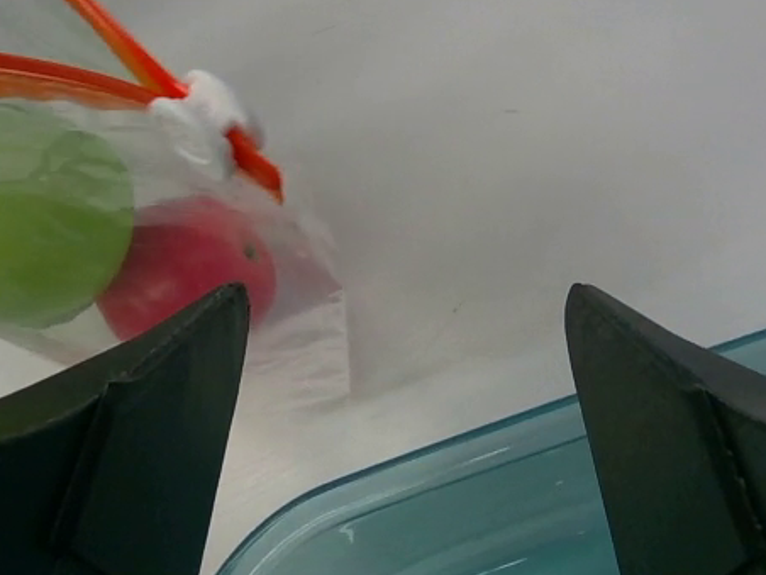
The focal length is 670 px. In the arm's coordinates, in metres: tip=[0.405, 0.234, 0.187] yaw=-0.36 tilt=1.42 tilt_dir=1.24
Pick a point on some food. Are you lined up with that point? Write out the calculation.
Food: pixel (19, 223)
Where the gripper would land, going straight down: (500, 454)
Offset right in the image ~ -0.142 m
Offset up in the image ~ 0.054 m
Image right, in the arm's axes = (cos(yaw), sin(yaw)) = (cos(-0.36), sin(-0.36)) = (0.936, -0.352)
Image up, in the arm's axes = (-sin(yaw), cos(yaw)) = (0.352, 0.936)
Move = offset right * image right + offset up * image up = -0.142 * (0.936, -0.352) + 0.054 * (0.352, 0.936) = (-0.114, 0.101) m
Goal = tip + move = (0.405, 0.234) + (-0.114, 0.101) = (0.291, 0.335) m
Length of the move = sqrt((-0.114)**2 + 0.101**2) = 0.152 m
Lined up (within 0.02 m)? 0.152 >= 0.02, so no
